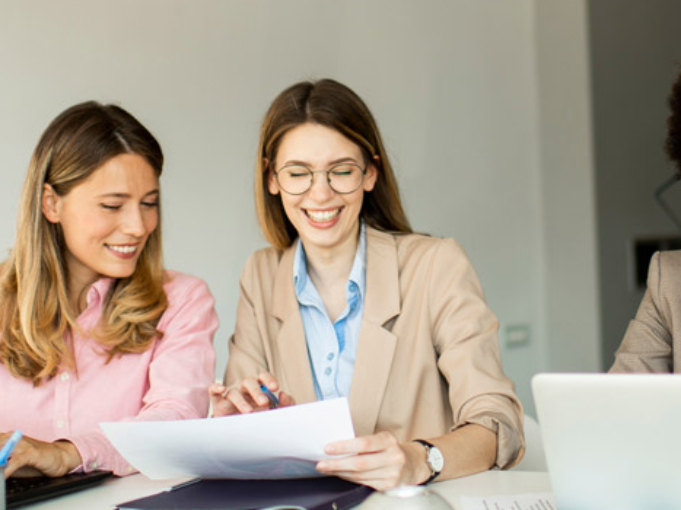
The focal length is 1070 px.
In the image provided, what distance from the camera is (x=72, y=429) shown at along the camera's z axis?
2.11 metres

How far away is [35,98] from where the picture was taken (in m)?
3.16

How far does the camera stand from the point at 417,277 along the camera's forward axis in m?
2.14

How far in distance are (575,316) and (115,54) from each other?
9.60 feet

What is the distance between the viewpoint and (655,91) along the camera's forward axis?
5439mm

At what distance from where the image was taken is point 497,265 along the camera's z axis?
517 cm

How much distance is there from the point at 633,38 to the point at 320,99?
146 inches

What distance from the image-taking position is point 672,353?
2.06 metres

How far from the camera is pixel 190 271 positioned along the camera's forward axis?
3.63 metres

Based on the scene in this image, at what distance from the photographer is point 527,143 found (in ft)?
17.9

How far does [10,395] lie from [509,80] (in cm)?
372

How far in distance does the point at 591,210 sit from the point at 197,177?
8.01ft

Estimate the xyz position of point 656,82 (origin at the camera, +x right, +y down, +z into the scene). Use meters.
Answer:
(1.60, -0.88, 5.44)

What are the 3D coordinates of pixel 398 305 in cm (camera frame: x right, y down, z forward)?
(12, 10, 213)

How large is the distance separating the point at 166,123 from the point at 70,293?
143cm

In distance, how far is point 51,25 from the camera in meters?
3.21

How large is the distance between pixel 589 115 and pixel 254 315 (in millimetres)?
3544

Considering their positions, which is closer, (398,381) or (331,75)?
(398,381)

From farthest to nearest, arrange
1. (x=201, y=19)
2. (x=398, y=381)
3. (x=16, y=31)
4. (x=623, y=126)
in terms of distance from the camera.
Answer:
(x=623, y=126), (x=201, y=19), (x=16, y=31), (x=398, y=381)

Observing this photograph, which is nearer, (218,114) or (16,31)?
(16,31)

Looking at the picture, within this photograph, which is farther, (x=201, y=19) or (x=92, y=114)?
(x=201, y=19)

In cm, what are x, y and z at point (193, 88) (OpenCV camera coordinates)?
(-51, -57, 367)

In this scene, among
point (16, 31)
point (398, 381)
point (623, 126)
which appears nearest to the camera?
point (398, 381)
